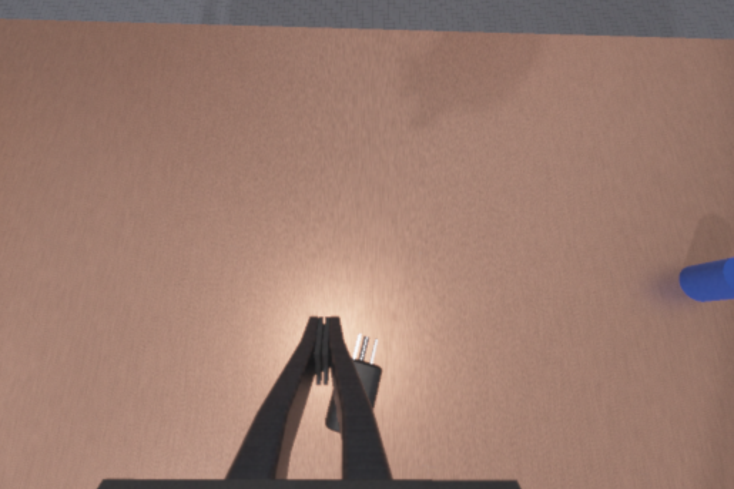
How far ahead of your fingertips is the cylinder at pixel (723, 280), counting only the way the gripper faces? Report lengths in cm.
12.5
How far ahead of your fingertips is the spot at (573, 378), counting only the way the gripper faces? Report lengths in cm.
11.3
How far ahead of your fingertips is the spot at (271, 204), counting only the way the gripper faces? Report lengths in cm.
18.4
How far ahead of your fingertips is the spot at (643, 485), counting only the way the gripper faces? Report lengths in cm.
7.5
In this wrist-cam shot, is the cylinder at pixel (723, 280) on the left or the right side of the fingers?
right
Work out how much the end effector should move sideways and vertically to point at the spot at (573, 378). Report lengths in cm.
18.7 to the right, 11.1 down
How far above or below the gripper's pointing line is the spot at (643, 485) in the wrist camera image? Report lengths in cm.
17.0 down
